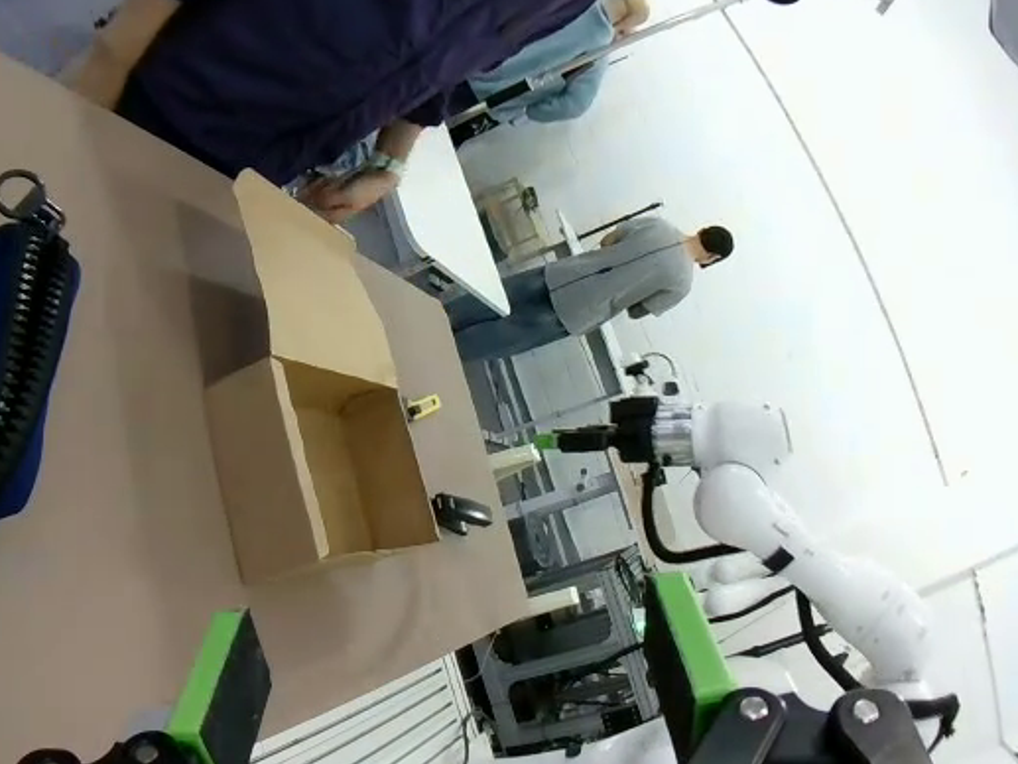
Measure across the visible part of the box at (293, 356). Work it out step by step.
Physical span ≈ 41.5 cm
Edges: (252, 174), (341, 564)
Apparent span = √((341 − 252)² + (564 − 174)²) = 400 px
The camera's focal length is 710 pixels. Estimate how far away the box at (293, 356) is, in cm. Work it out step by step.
Depth = focal length × physical span / apparent span = 710 × 41.5 / 400 = 73.7 cm
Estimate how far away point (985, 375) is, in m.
3.152
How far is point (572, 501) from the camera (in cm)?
268.9
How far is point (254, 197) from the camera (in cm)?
67.1
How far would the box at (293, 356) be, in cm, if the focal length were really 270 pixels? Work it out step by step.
Depth = focal length × physical span / apparent span = 270 × 41.5 / 400 = 28.0 cm
